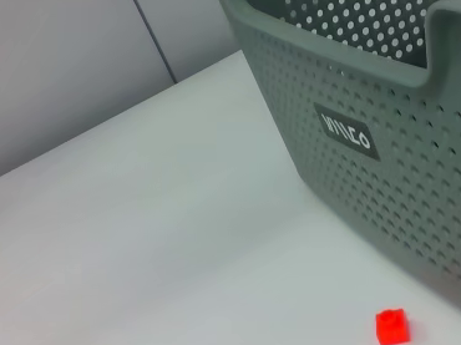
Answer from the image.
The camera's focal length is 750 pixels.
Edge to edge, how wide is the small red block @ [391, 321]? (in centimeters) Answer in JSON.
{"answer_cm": 1.6}
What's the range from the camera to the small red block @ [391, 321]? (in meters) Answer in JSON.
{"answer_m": 0.392}
